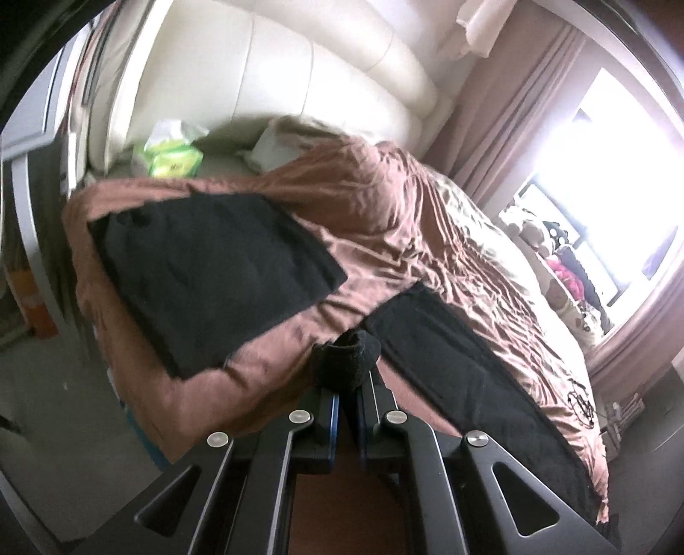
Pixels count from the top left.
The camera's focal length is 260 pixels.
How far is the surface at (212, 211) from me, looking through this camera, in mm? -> Looks like 328mm.
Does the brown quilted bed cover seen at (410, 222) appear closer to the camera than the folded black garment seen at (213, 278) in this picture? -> No.
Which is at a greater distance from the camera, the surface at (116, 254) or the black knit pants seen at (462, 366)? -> I'd go with the black knit pants seen at (462, 366).
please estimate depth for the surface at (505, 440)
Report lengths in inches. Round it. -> Close to 14in.
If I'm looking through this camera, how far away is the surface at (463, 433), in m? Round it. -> 0.32m from the camera.
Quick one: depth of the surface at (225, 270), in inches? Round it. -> That's 11in.
